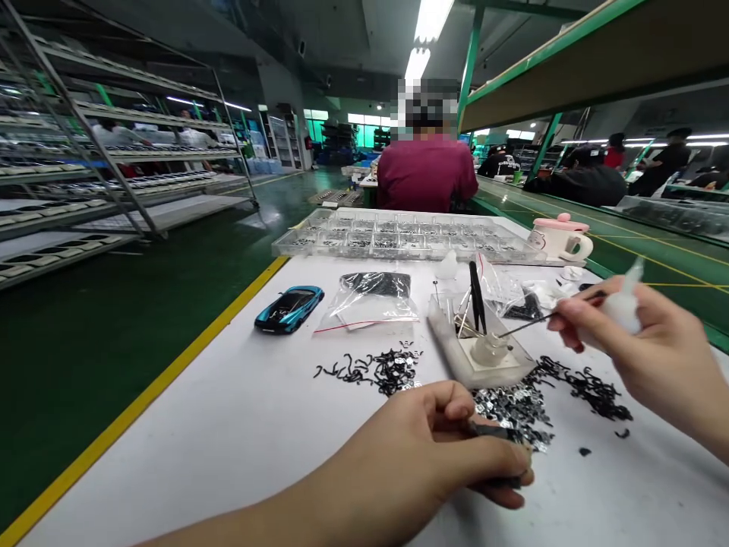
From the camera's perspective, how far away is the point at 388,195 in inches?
43.41

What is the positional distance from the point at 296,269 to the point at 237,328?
0.172 meters

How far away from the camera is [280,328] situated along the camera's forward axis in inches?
11.00

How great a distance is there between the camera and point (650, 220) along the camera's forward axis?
2.804 feet

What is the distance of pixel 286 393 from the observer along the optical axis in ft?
0.724

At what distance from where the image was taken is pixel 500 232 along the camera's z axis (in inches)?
22.65

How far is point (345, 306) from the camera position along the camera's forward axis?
0.324 meters

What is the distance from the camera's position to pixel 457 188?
112.1cm

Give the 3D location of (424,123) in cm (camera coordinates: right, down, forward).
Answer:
(31.3, -103.0, 120.7)

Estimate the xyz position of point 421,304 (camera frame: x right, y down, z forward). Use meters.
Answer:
(0.080, 0.058, 0.325)

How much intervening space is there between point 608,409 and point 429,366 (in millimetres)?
167

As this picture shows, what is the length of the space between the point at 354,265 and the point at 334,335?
0.653ft

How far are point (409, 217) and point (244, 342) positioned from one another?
55.9 cm

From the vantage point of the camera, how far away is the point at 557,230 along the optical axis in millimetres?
428

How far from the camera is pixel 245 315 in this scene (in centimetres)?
32.3

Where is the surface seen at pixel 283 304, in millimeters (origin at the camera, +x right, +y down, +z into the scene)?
(-91, 48, 307)

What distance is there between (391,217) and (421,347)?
521 millimetres
